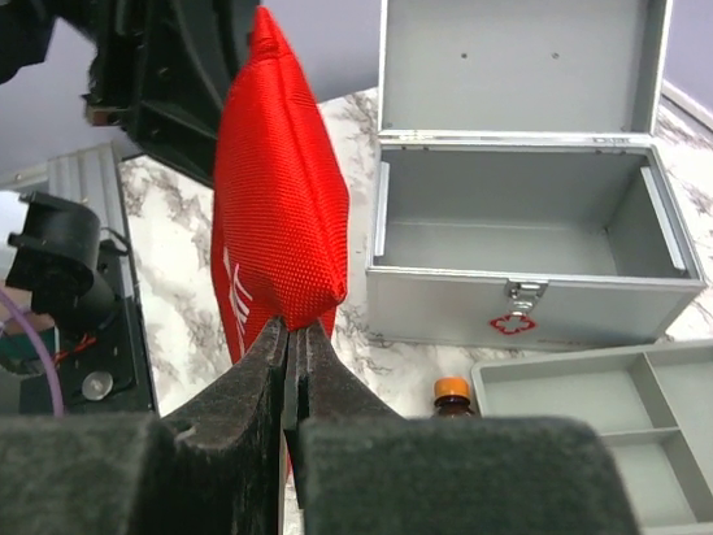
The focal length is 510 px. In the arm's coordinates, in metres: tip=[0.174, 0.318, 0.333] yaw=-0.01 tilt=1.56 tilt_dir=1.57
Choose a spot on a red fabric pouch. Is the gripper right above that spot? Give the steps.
Red fabric pouch: pixel (281, 200)
Spot straight below the gripper: (293, 324)
Error right in the image ≈ 0.000 m
Error up in the image ≈ 0.021 m
Image right, in the arm's axes = (cos(yaw), sin(yaw)) = (cos(-0.01), sin(-0.01)) = (1.000, -0.010)
Image up, in the arm's axes = (-sin(yaw), cos(yaw)) = (0.010, 1.000)
Move = error right * image right + error up * image up = 0.000 * (1.000, -0.010) + 0.021 * (0.010, 1.000) = (0.000, 0.021) m
Target = tip + move = (0.174, 0.318) + (0.000, 0.021) = (0.174, 0.339) m
Distance to move = sqrt(0.000^2 + 0.021^2) = 0.021 m
Lined up (within 0.02 m)? 0.021 >= 0.02, so no
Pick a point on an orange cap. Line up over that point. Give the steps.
Orange cap: pixel (451, 386)
Spot straight below the gripper: (293, 324)
Error right in the image ≈ 0.100 m
Error up in the image ≈ 0.106 m (measured in the arm's xy plane; from this camera angle, the point appears below the landing spot)
Image right, in the arm's axes = (cos(yaw), sin(yaw)) = (cos(-0.01), sin(-0.01)) = (1.000, -0.010)
Image up, in the arm's axes = (-sin(yaw), cos(yaw)) = (0.010, 1.000)
Move = error right * image right + error up * image up = 0.100 * (1.000, -0.010) + 0.106 * (0.010, 1.000) = (0.101, 0.105) m
Target = tip + move = (0.174, 0.318) + (0.101, 0.105) = (0.275, 0.423) m
Distance to move = sqrt(0.101^2 + 0.105^2) = 0.146 m
Lined up before moving (within 0.02 m)? 0.146 >= 0.02, so no
